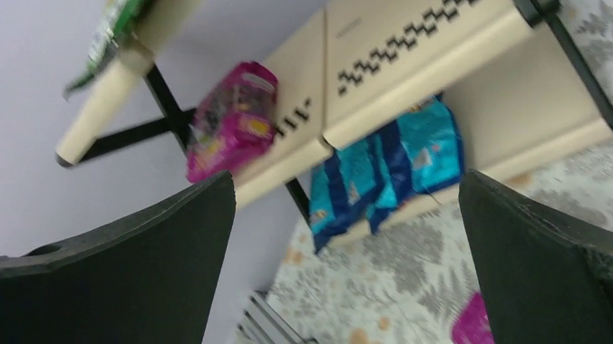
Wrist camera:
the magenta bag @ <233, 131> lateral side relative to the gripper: left
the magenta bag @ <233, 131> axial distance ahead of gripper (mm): 230
